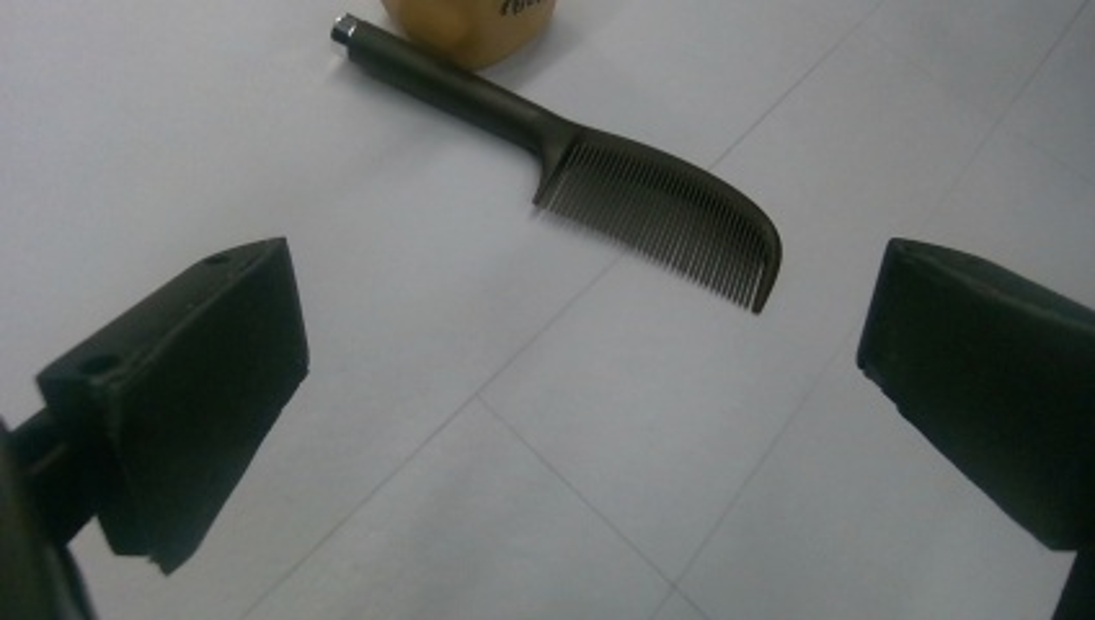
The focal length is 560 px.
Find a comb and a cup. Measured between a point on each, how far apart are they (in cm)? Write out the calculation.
Comb: pixel (608, 161), depth ≈ 24.4 cm
Cup: pixel (468, 27), depth ≈ 23.7 cm
Offset across the image ≈ 8.1 cm
Depth offset = 24.4 − 23.7 = 0.7 cm
Distance = √(offset across the image² + depth offset²) = √(8.1² + 0.7²) = 8.1 cm
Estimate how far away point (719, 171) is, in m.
0.261
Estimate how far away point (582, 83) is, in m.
0.271
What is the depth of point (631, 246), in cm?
23.8
